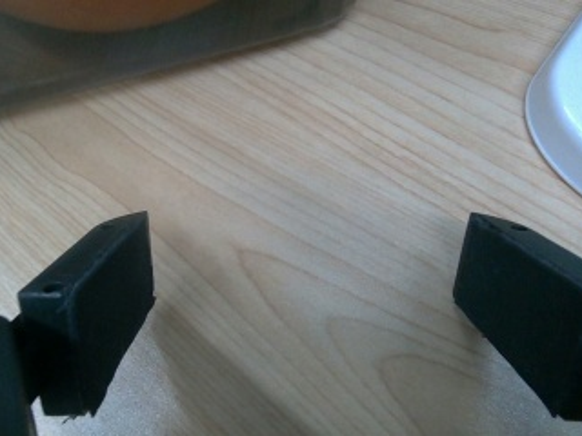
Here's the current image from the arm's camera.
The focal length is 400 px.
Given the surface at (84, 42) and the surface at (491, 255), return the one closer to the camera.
The surface at (491, 255).
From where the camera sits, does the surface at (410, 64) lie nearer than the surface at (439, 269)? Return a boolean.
False
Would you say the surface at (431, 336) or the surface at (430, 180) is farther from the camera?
The surface at (430, 180).
